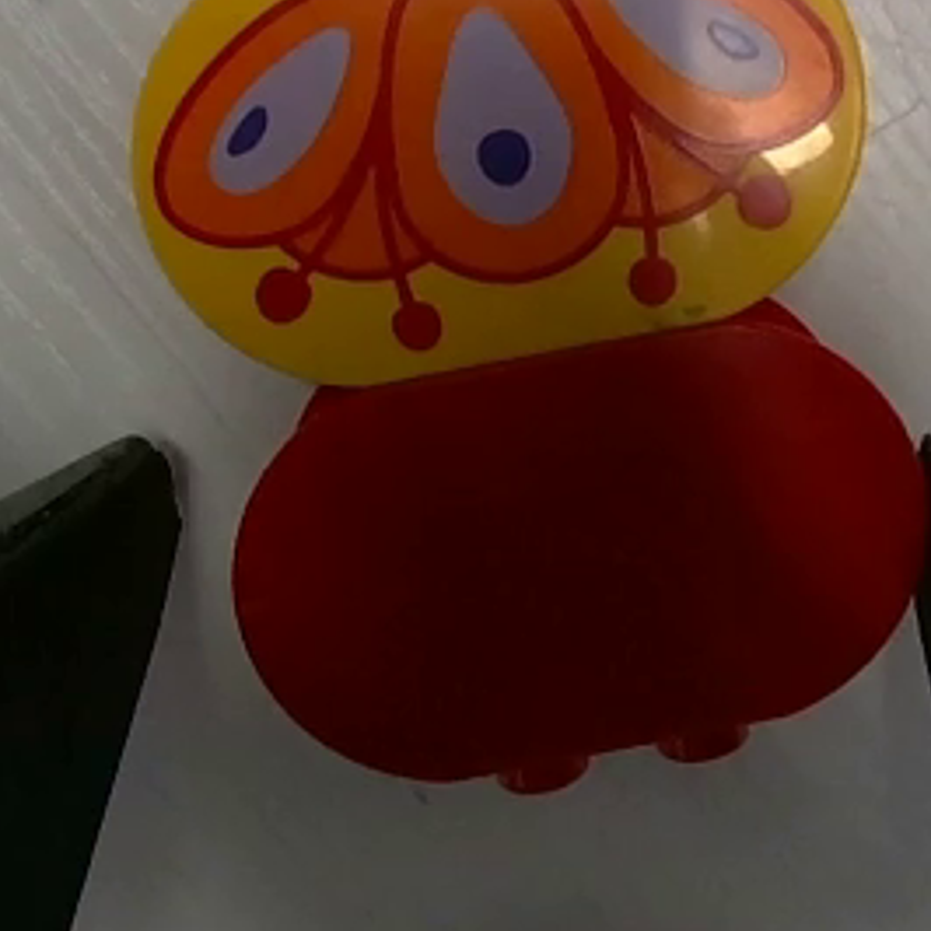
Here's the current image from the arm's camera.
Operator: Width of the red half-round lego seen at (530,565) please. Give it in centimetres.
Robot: I'd say 3.8cm.
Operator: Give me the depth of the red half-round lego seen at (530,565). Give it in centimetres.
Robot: About 12.3cm.
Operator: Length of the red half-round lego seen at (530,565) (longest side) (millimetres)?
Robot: 63mm end to end.
